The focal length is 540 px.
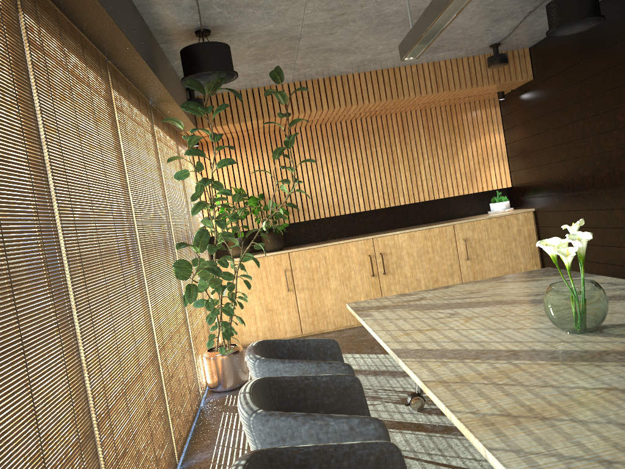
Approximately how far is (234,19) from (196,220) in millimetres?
3379

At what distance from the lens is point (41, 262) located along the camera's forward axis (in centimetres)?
226

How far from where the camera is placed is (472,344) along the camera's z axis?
2.78m

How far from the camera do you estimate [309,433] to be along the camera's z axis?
227cm

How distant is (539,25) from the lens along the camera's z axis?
6422mm

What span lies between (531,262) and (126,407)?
6.64 m

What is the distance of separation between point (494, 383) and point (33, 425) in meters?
1.76

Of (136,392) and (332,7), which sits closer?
(136,392)

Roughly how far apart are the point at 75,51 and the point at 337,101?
444 centimetres

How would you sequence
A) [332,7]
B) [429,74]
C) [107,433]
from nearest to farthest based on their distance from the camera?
1. [107,433]
2. [332,7]
3. [429,74]

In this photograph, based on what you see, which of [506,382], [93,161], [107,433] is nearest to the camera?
[506,382]

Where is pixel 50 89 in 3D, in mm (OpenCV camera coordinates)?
(-1305, -722, 2695)

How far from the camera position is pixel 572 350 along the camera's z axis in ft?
7.96

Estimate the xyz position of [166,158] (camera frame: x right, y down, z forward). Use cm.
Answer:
(-157, -82, 584)

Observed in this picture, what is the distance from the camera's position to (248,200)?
830 centimetres

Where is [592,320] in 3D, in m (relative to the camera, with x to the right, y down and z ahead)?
(1.33, 0.41, 2.57)

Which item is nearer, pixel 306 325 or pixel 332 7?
pixel 332 7

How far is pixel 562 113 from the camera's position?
6.91 meters

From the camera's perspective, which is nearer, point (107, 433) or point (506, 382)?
point (506, 382)

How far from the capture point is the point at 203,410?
5.29 meters

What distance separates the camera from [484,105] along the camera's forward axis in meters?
8.57

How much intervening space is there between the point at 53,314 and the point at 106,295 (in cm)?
73

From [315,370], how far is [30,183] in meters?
1.80
